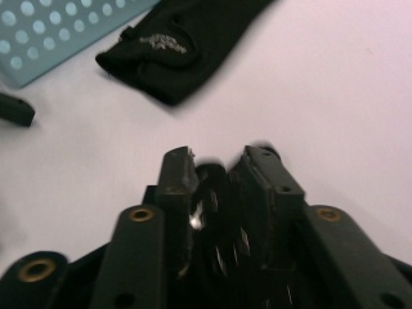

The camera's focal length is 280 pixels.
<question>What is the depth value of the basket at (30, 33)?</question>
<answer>0.207 metres</answer>
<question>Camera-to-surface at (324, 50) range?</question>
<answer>0.224 metres</answer>
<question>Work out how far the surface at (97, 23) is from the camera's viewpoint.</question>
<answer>0.239 metres</answer>
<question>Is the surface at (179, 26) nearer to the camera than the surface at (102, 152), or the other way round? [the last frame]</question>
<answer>The surface at (102, 152)</answer>
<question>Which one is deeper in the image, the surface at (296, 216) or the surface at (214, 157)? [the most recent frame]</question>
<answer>The surface at (214, 157)</answer>
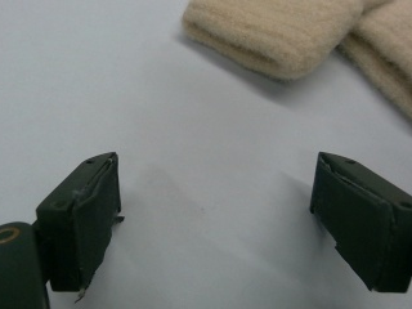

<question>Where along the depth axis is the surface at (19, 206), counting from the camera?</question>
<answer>0.103 metres</answer>
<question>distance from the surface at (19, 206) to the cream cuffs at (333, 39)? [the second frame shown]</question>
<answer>0.146 metres</answer>
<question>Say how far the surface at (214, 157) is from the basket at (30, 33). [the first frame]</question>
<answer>0.172 metres</answer>
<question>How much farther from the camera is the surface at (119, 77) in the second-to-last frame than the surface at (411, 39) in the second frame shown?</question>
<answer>0.095 metres</answer>
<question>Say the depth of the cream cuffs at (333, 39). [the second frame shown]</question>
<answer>0.124 metres</answer>
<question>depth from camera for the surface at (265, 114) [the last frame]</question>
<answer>0.128 metres</answer>
